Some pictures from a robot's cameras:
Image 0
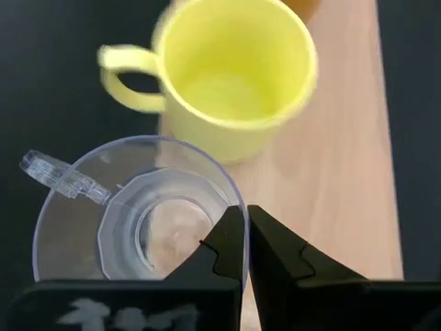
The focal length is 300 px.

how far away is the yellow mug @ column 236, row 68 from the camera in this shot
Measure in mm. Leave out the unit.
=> 223
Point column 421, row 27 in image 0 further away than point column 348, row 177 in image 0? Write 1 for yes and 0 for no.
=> 1
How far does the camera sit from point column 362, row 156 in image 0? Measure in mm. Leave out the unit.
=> 254
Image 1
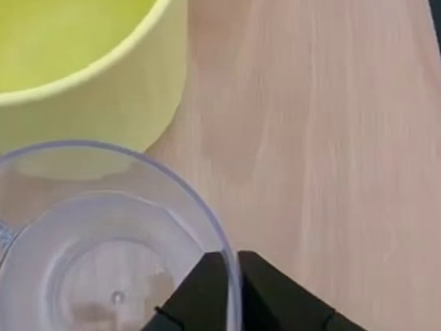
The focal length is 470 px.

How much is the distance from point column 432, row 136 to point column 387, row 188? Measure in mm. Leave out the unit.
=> 30
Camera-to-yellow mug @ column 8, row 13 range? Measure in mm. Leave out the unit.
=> 172
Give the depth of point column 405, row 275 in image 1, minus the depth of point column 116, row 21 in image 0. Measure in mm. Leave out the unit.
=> -118
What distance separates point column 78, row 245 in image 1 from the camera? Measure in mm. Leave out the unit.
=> 141
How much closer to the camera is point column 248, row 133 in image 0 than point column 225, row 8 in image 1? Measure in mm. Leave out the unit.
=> 53
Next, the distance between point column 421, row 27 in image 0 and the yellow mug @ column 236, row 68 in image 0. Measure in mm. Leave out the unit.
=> 284
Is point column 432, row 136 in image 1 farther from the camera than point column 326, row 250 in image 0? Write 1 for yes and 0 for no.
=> 0
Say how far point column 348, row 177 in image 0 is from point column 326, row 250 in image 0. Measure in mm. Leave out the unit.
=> 62
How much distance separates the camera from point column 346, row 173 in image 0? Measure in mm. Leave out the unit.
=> 248
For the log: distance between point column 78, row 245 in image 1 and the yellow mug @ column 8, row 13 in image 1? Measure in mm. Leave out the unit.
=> 94
